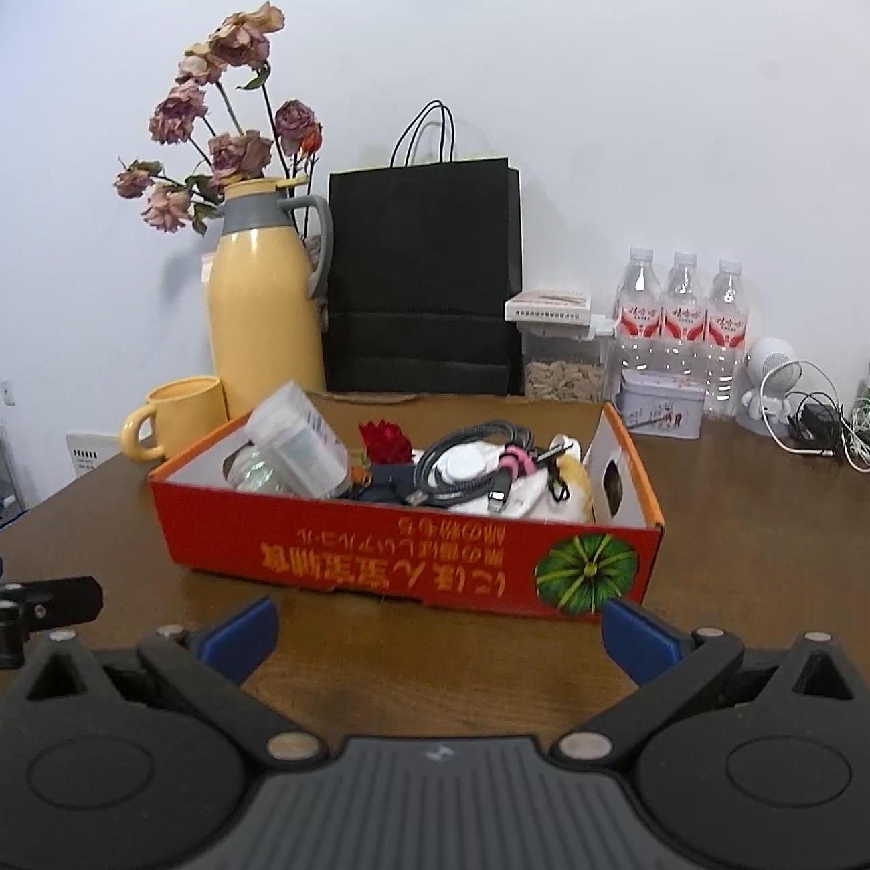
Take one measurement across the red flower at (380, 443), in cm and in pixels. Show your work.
Real size ≈ 3.9 cm
Endpoints: (365, 446), (408, 439)
Size in pixels = sqrt((408 - 365)^2 + (446 - 439)^2) = 44 px
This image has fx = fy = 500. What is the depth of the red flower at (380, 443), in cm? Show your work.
Depth = focal length * real size / size in pixels = 500 * 3.9 / 44 = 44.3 cm
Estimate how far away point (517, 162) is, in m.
0.590
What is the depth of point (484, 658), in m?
0.269
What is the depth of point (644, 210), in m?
0.571
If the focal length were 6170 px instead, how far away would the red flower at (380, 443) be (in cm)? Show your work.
Depth = focal length * real size / size in pixels = 6170 * 3.9 / 44 = 546.9 cm
